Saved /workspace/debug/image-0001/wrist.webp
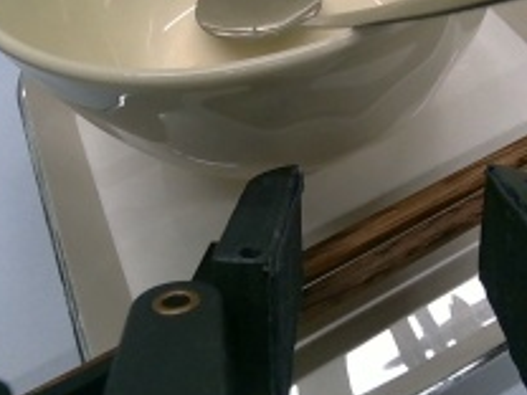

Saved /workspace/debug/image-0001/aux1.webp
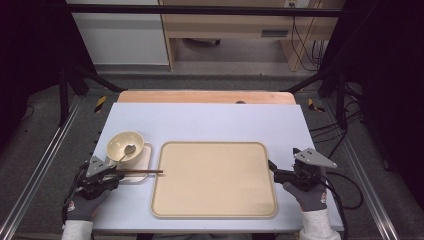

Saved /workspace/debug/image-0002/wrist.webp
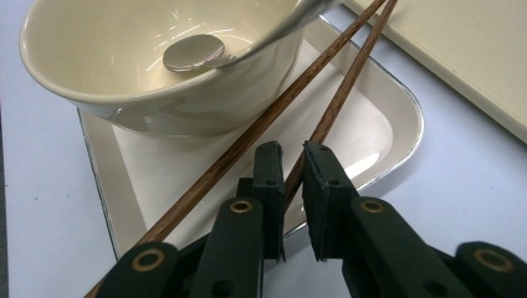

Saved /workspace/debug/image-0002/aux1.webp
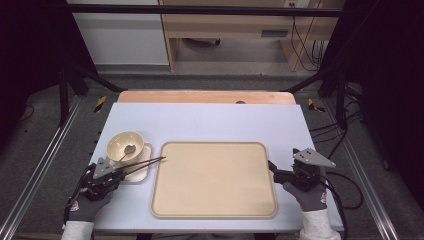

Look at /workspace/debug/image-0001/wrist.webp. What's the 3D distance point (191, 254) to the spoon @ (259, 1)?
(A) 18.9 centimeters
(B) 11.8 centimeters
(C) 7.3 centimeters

(C) 7.3 centimeters

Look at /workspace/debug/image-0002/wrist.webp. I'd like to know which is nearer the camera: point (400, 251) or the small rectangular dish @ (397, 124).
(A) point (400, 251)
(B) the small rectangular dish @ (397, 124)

(A) point (400, 251)

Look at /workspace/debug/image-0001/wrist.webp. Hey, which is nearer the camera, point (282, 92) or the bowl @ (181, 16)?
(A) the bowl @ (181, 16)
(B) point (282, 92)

(B) point (282, 92)

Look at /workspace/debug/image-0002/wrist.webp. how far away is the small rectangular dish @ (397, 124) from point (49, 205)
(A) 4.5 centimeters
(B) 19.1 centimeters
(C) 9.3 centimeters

(B) 19.1 centimeters

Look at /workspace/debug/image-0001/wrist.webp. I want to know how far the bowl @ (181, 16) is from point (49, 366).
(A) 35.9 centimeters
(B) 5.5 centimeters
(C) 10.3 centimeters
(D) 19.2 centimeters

(C) 10.3 centimeters

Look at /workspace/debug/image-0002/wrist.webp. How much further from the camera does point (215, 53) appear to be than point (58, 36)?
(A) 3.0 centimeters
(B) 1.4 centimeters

(A) 3.0 centimeters

